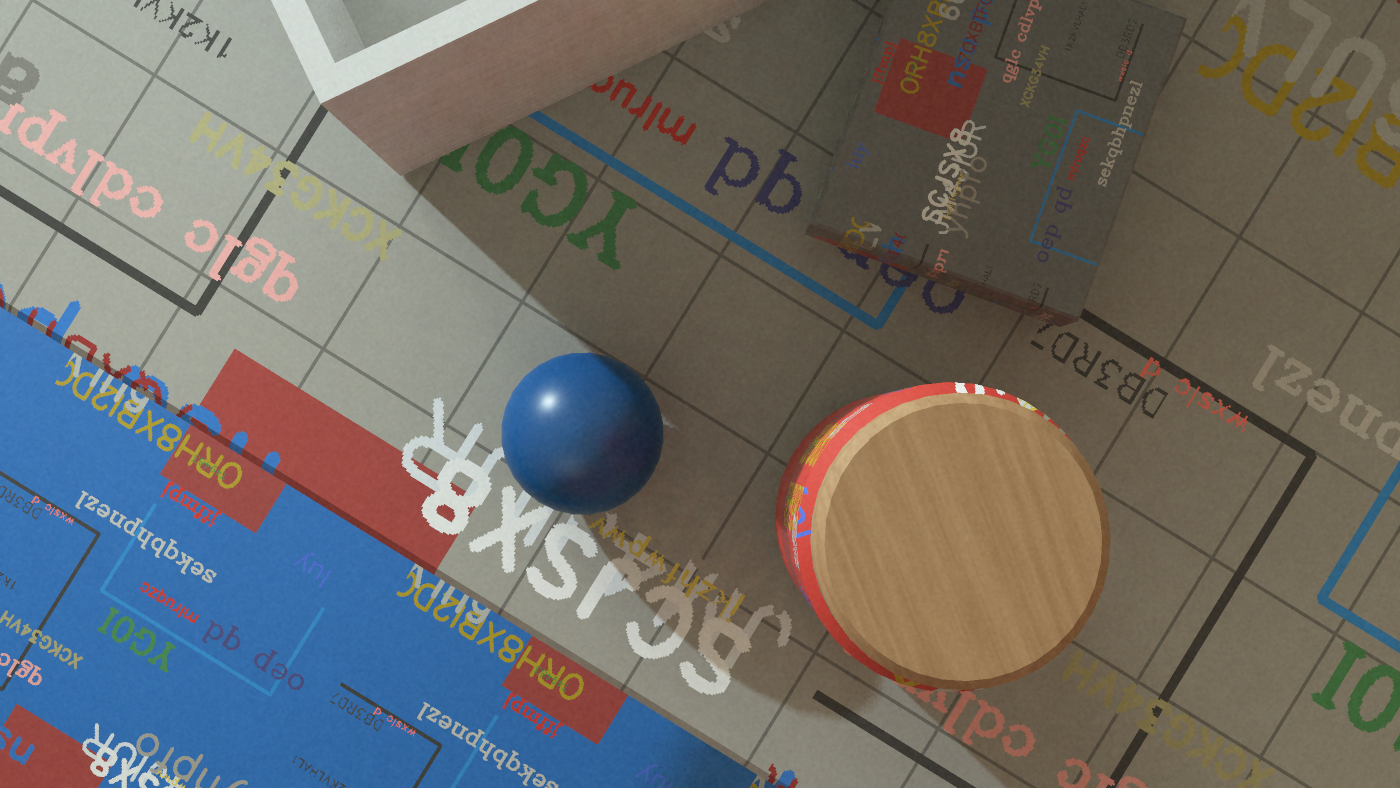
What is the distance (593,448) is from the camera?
1.688ft

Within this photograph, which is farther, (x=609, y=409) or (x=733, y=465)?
(x=733, y=465)

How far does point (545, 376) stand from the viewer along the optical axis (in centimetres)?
52.2

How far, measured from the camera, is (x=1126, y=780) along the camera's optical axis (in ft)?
1.813

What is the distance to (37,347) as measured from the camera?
46.50 inches

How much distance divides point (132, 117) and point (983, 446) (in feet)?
0.834

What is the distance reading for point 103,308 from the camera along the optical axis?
1.818ft

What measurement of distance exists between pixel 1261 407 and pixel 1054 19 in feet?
0.373

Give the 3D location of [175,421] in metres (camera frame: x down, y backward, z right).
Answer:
(0.015, -1.181, -0.285)

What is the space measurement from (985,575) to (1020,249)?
0.426 feet

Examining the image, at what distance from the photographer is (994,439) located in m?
0.420

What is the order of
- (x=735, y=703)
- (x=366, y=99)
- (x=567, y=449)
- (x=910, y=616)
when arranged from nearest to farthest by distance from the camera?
(x=910, y=616)
(x=366, y=99)
(x=567, y=449)
(x=735, y=703)

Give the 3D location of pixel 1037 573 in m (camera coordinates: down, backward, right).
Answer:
(0.035, -0.419, 0.065)

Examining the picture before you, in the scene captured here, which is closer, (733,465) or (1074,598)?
(1074,598)

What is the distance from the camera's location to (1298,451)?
1.819 ft

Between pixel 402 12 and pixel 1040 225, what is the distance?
0.169 meters

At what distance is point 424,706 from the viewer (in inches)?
46.38
